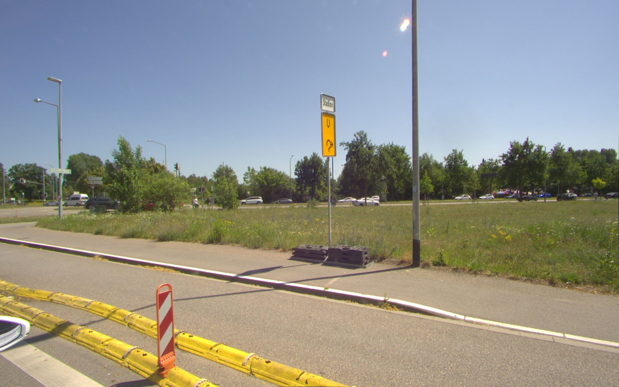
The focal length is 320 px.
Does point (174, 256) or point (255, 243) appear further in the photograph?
point (255, 243)

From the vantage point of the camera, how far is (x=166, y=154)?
50793 mm

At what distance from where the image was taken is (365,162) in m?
44.6

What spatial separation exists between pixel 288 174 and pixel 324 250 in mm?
69628

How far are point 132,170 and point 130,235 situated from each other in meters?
15.2

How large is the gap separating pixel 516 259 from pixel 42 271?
10.1 metres

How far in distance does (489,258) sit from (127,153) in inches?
1016

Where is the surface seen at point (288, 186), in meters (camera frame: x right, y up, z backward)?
(-5.04, 2.92, -73.43)

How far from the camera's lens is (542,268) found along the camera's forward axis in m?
5.76

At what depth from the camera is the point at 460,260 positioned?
20.7ft

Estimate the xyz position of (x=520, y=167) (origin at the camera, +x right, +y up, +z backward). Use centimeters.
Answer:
(3460, 500, -5191)

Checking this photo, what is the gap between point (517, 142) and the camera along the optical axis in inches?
2157

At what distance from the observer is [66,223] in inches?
614

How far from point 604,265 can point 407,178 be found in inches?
2841

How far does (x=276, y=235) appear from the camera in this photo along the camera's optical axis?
967cm

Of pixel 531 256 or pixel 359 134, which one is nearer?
pixel 531 256

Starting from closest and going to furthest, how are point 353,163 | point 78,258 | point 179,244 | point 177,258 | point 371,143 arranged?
point 177,258, point 78,258, point 179,244, point 353,163, point 371,143

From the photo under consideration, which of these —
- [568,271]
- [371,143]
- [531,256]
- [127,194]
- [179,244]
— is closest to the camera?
[568,271]

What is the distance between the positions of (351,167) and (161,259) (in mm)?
38678

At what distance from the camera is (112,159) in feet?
78.4

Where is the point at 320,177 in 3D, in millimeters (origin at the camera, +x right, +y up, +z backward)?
(2439, 4665, -69066)

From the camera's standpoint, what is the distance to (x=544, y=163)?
51664 mm

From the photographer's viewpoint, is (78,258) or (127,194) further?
(127,194)
